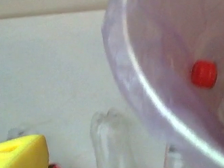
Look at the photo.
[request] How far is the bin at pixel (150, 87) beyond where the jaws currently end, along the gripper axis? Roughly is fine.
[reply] About 4 cm.
